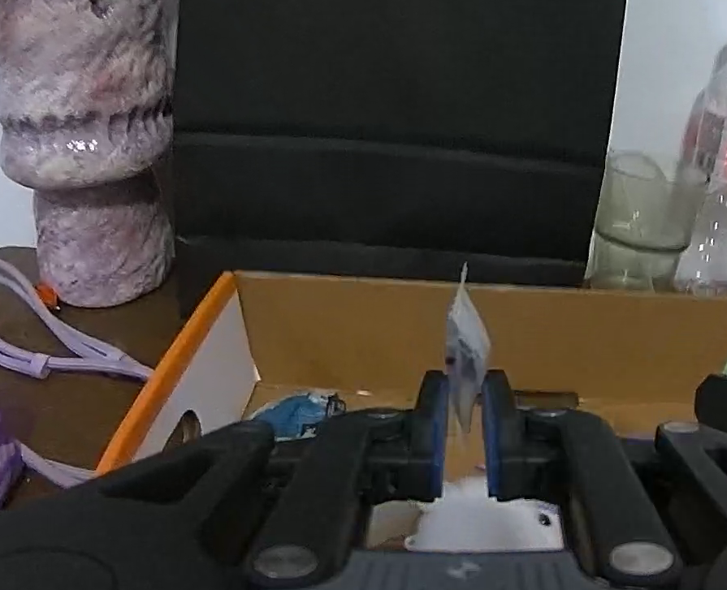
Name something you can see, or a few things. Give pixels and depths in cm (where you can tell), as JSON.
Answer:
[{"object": "black paper bag", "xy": [407, 49], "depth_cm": 31.8}, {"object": "open cardboard box", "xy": [342, 317], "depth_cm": 32.3}, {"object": "lilac cord", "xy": [38, 364]}, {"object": "thin white sachet", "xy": [468, 333]}, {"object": "blue wrapper", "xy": [301, 411], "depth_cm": 29.4}]

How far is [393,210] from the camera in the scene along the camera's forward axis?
36.0 centimetres

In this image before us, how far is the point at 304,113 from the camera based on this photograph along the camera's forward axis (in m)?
0.337

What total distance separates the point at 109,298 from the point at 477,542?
32.3cm

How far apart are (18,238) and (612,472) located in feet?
1.924

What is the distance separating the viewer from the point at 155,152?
0.380m

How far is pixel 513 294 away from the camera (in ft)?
1.009

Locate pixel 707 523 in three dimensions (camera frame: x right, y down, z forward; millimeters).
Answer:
(43, 31, 65)

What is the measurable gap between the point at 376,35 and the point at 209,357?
19.3 cm

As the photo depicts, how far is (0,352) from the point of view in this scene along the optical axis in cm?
34.7

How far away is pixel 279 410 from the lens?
0.982 feet

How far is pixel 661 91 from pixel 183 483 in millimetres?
459

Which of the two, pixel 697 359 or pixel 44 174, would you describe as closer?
pixel 697 359

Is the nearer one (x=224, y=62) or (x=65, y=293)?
(x=224, y=62)

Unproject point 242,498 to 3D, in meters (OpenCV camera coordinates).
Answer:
(-0.018, 0.029, 0.083)

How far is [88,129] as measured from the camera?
0.347 meters

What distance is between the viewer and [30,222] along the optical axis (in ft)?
1.686

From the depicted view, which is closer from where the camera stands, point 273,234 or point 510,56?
point 510,56
